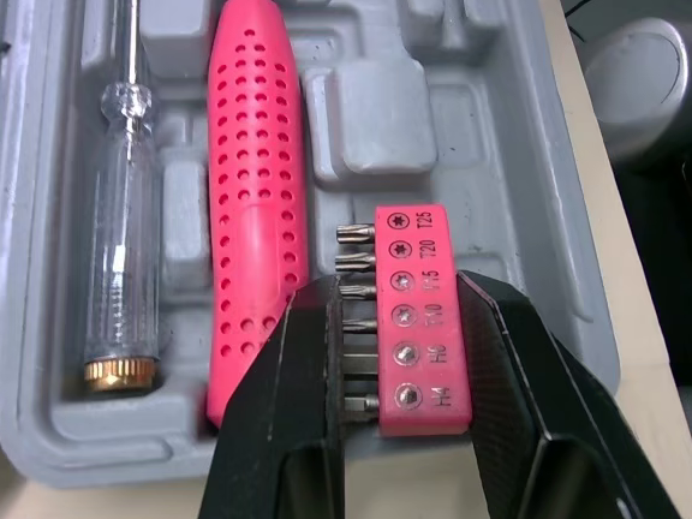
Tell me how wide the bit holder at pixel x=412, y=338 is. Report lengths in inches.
0.6in
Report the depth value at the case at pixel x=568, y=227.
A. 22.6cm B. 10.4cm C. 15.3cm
B. 10.4cm
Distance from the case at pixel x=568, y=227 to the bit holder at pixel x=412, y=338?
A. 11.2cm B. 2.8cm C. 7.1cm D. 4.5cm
D. 4.5cm
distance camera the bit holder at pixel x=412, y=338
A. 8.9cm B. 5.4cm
A. 8.9cm
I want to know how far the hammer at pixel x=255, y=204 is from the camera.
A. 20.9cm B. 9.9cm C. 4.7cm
B. 9.9cm
